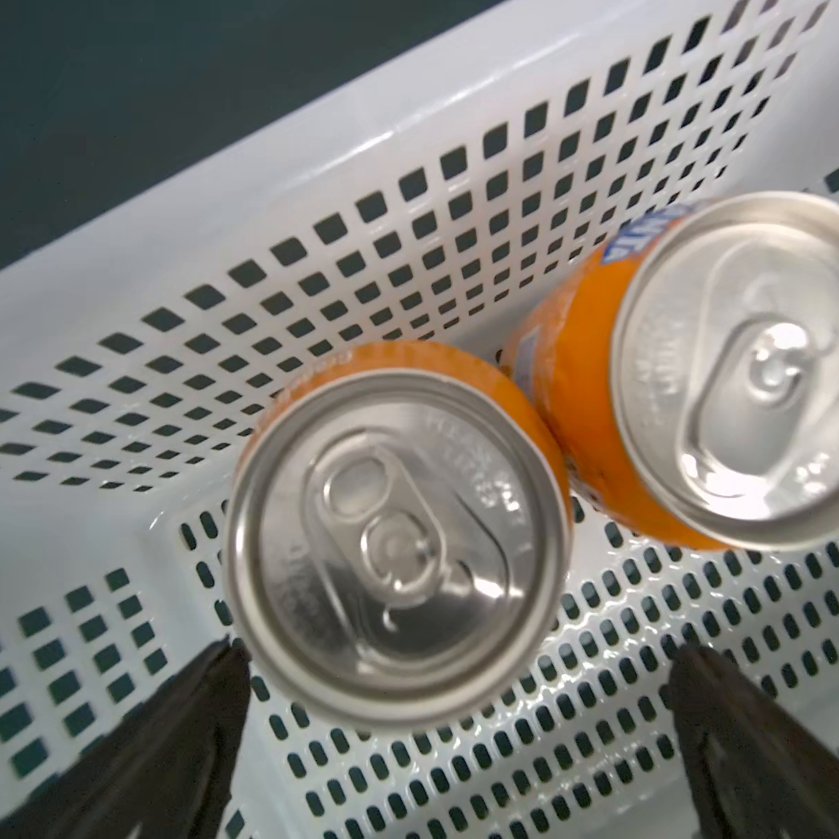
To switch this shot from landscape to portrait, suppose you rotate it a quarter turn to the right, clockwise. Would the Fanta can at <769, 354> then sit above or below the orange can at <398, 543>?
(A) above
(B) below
B
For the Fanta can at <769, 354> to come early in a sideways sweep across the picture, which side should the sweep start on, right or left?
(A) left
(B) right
B
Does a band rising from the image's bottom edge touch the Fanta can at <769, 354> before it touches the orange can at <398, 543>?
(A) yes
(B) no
B
